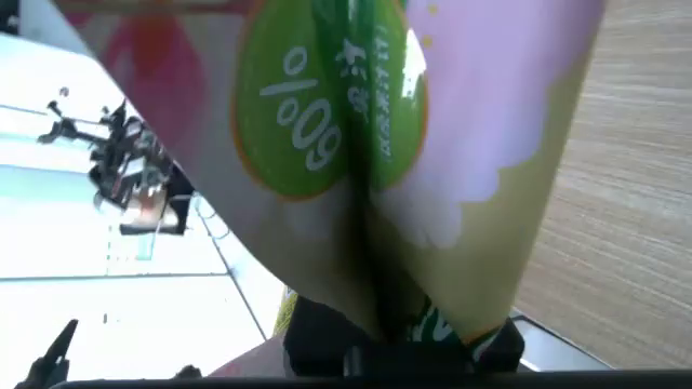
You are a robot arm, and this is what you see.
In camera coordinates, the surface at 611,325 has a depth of 251 millimetres.
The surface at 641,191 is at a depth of 248 millimetres.
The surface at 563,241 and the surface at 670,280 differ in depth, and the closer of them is the surface at 670,280.
